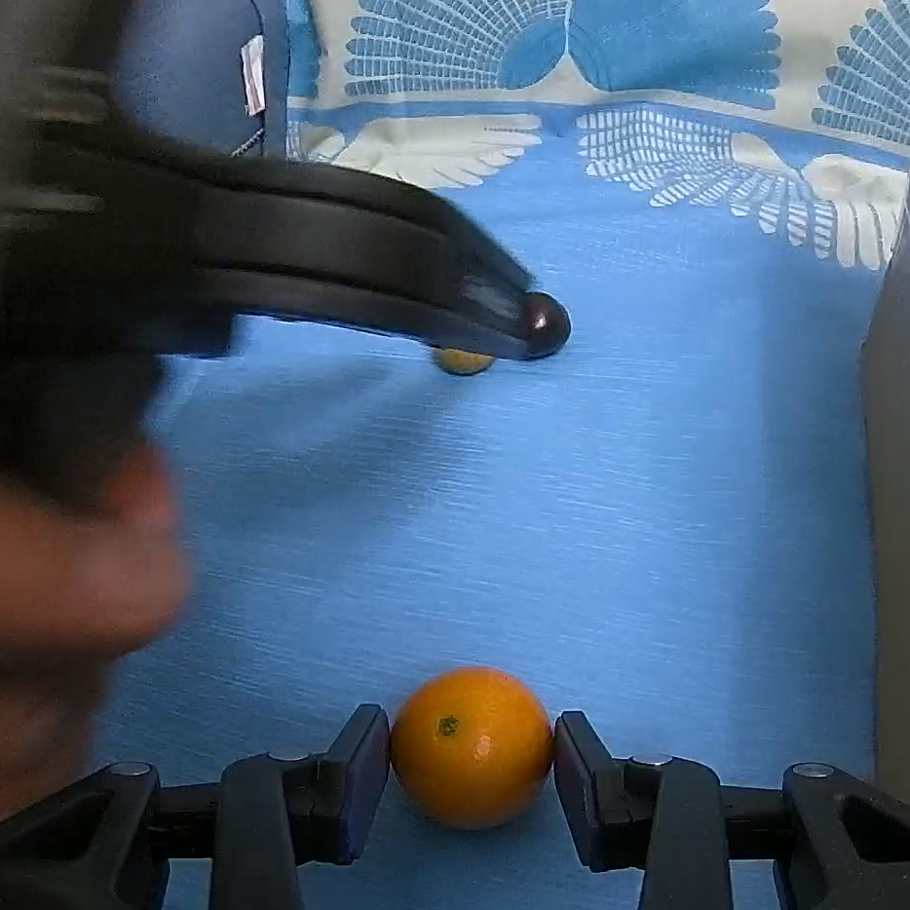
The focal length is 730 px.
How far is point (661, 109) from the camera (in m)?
0.39
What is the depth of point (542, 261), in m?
0.32
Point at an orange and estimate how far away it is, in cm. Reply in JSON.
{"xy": [473, 746], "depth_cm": 12.9}
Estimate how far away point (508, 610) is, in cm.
21.9
